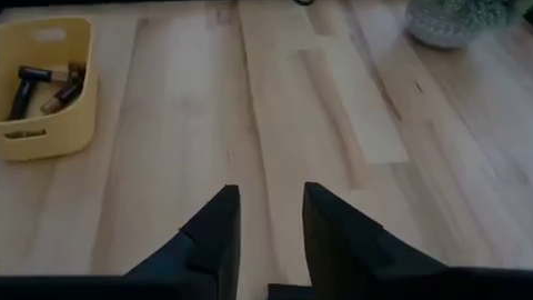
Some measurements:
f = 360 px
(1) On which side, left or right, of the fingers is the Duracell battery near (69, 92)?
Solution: left
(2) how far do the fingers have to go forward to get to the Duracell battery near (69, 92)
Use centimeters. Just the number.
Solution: 27.0
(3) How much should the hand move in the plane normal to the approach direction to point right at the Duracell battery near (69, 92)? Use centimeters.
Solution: left by 17.7 / down by 3.2
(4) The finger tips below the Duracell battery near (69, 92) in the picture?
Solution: yes
